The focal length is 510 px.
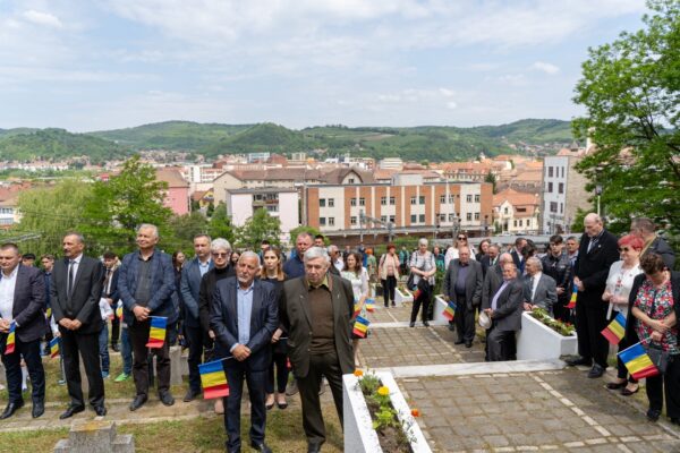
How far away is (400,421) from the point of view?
13.3ft

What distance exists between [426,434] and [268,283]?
1982mm

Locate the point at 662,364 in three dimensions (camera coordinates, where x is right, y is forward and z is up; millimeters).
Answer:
(2879, 4566, -1229)

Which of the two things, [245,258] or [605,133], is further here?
[605,133]

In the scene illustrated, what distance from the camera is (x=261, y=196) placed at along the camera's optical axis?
247ft

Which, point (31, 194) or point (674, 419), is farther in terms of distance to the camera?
point (31, 194)

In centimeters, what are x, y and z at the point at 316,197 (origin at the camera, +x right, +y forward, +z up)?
(-302, 6638, 375)

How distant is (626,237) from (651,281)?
75 cm

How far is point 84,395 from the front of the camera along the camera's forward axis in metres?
6.34

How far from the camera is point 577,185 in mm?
69938

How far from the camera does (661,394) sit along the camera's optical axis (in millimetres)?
4715

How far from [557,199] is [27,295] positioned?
76.1m

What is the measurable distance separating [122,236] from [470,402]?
121 ft

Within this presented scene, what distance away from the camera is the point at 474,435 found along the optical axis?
14.9ft

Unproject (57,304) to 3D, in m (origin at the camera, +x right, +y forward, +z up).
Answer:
(-3.07, 5.55, -0.84)

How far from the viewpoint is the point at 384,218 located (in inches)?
2680

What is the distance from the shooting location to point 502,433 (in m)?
4.56

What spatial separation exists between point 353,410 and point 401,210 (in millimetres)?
65019

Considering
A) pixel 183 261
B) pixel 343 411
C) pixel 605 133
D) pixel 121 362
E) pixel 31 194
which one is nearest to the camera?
pixel 343 411

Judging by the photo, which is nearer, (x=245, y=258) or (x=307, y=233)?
(x=245, y=258)

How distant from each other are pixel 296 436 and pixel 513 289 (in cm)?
384

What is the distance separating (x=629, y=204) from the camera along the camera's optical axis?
17828 mm

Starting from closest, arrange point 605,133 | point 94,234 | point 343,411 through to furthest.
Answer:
point 343,411
point 605,133
point 94,234
